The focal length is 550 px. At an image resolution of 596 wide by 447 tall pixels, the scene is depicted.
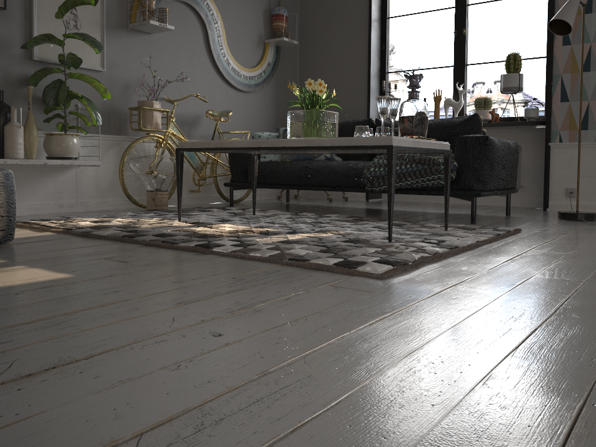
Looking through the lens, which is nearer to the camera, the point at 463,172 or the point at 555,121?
the point at 463,172

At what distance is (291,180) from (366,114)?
1.87 metres

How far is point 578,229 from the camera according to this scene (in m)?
3.43

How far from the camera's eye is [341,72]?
19.7 feet

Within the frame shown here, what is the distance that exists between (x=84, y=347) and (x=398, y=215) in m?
3.27

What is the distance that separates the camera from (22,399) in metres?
0.88

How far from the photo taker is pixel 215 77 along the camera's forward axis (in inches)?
208

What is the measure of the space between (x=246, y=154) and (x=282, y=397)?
3998 millimetres

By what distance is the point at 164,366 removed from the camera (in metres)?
1.02

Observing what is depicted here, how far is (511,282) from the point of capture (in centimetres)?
178

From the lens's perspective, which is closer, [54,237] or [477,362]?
[477,362]

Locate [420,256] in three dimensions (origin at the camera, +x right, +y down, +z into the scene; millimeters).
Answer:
(471, 126, 2133)

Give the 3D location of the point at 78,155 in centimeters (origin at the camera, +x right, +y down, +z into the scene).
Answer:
(-167, -52, 420)

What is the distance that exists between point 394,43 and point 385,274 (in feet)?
130

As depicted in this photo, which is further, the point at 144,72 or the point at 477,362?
the point at 144,72

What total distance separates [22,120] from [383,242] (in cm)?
276

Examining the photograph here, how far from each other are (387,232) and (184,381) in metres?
2.17

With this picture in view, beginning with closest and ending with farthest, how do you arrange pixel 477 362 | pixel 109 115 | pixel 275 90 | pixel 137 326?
1. pixel 477 362
2. pixel 137 326
3. pixel 109 115
4. pixel 275 90

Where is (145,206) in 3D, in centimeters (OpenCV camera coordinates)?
(-123, -14, 449)

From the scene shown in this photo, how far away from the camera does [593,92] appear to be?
4.58m

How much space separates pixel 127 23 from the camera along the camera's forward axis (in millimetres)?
4448

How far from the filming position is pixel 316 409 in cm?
85

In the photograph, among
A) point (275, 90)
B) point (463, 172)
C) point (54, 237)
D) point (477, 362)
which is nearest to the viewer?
point (477, 362)
